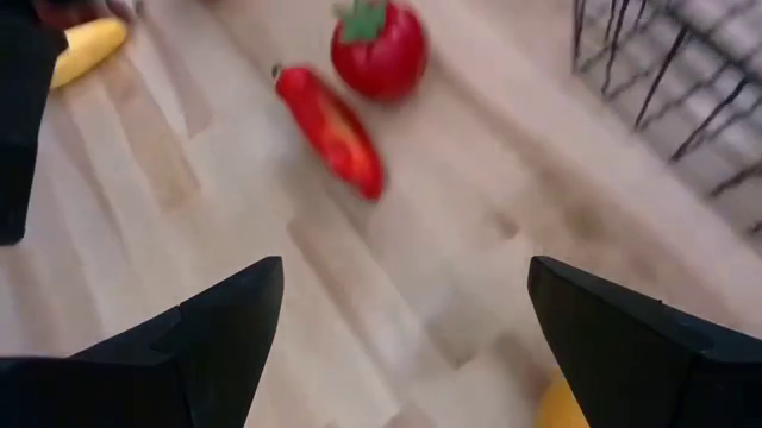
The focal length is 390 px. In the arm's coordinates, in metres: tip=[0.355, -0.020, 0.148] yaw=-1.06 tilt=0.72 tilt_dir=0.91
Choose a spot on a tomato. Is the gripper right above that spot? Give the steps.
Tomato: at (381, 49)
Where the gripper would land: (471, 306)
Error right in the image ≈ -0.041 m
Error up in the image ≈ 0.157 m
Image right, in the arm's axes = (cos(yaw), sin(yaw)) = (cos(-1.06), sin(-1.06)) = (0.489, -0.872)
Image up, in the arm's axes = (-sin(yaw), cos(yaw)) = (0.872, 0.489)
Move = error right × image right + error up × image up = -0.041 × (0.489, -0.872) + 0.157 × (0.872, 0.489) = (0.117, 0.113) m
Target = tip + move = (0.355, -0.020) + (0.117, 0.113) = (0.472, 0.093) m
Distance to move = √(0.117² + 0.113²) = 0.163 m
Lined up (within 0.02 m)? 0.163 ≥ 0.02, so no
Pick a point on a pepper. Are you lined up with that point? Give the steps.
Pepper: at (335, 132)
Where the gripper would land: (471, 306)
Error right in the image ≈ -0.083 m
Error up in the image ≈ 0.118 m
Image right, in the arm's axes = (cos(yaw), sin(yaw)) = (cos(-1.06), sin(-1.06)) = (0.489, -0.872)
Image up, in the arm's axes = (-sin(yaw), cos(yaw)) = (0.872, 0.489)
Move = error right × image right + error up × image up = -0.083 × (0.489, -0.872) + 0.118 × (0.872, 0.489) = (0.062, 0.130) m
Target = tip + move = (0.355, -0.020) + (0.062, 0.130) = (0.417, 0.110) m
Distance to move = √(0.062² + 0.130²) = 0.144 m
Lined up (within 0.02 m)? 0.144 ≥ 0.02, so no
